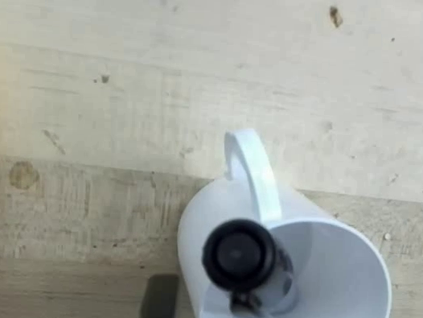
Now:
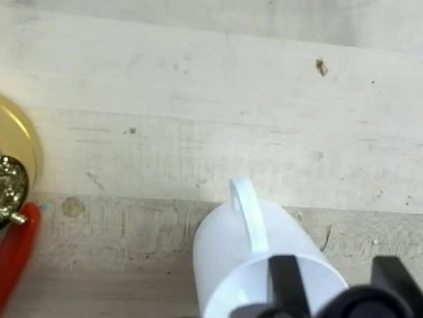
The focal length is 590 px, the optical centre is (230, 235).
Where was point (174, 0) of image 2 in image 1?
out of view
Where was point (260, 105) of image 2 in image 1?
[262, 58]
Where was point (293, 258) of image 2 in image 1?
moved
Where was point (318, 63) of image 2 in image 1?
[332, 10]
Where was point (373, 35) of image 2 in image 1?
out of view
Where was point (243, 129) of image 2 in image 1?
[240, 86]
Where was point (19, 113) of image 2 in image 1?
out of view
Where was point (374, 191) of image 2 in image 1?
[389, 173]
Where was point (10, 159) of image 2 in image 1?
out of view
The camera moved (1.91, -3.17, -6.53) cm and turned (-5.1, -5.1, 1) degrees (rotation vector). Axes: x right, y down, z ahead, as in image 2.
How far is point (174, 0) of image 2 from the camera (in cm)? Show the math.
In image 1: out of view, so can't triangulate
Depth ≈ 28.8 cm
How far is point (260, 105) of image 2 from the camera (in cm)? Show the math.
In image 1: (262, 58)
Lens distortion: small
With the camera's turn undone = (262, 58) rotated by (5.1, 5.1, -1) degrees = (313, -4)
Shift in y = -4 - 105 = -109 px
Pixels from centre = -4 - 235 = -239 px
Depth = (focal length * move down - pixels from centre * move ahead) / shift = (590 * (-3.17) - (-239) * (-6.53)) / (-109) = (-1870.3 - 1560.67) / (-109) = -3430.97 / (-109) = 31.5 cm
